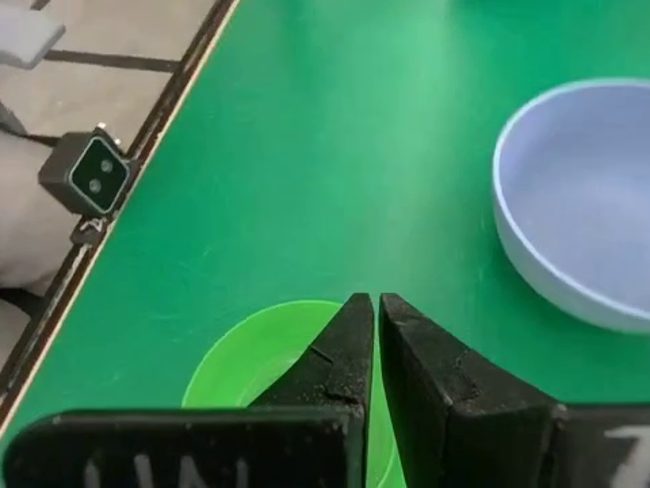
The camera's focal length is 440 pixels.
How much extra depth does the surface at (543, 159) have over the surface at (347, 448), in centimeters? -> 24.9 cm
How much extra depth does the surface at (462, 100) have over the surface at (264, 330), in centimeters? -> 12.4 cm
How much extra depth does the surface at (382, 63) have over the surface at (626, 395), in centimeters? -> 17.1 cm
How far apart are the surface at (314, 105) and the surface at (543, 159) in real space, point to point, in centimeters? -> 20.0 cm
